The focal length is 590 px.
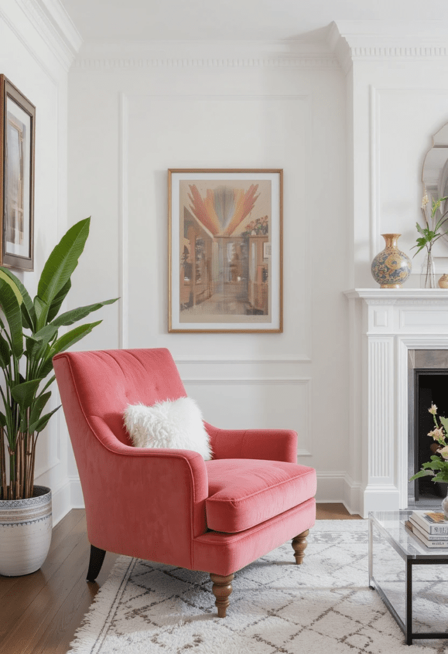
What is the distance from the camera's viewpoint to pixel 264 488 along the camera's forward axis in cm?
226

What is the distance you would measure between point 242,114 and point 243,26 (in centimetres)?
50

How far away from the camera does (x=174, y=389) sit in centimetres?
296

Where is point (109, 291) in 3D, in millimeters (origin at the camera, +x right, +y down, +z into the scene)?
(-729, -226, 3775)

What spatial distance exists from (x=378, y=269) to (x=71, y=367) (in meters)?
1.90

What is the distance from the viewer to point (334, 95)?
3795 millimetres

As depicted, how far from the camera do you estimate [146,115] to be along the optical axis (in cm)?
378

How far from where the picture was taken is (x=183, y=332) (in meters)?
3.76

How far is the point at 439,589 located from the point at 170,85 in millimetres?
3186

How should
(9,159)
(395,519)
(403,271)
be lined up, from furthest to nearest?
1. (403,271)
2. (9,159)
3. (395,519)

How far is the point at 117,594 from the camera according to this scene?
2348mm

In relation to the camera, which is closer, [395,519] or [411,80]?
[395,519]

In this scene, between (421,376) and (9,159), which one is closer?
(9,159)

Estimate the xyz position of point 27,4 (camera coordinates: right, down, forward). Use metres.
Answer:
(-0.99, -1.63, 3.00)

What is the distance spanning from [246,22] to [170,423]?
8.09 feet

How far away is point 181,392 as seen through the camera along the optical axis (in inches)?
118

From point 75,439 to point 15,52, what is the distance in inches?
74.7

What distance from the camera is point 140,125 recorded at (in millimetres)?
3781

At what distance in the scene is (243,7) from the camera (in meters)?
3.34

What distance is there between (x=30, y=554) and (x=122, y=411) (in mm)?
730

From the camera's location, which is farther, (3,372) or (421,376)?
(421,376)

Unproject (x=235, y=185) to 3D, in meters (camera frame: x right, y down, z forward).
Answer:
(0.07, -0.90, 3.76)

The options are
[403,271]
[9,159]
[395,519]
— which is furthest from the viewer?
[403,271]
